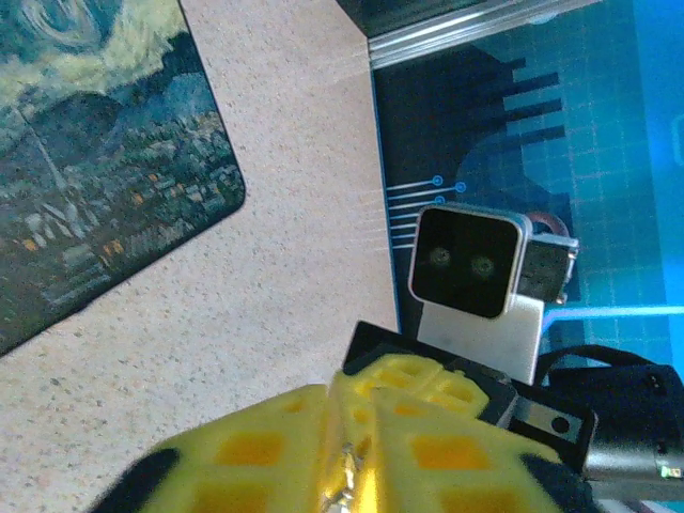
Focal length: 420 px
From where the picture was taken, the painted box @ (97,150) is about sixteen centimetres away.
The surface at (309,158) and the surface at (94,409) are thirty-five centimetres apart.
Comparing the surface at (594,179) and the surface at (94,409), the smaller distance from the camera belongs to the surface at (94,409).
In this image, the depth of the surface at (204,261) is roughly thirty-three centimetres.
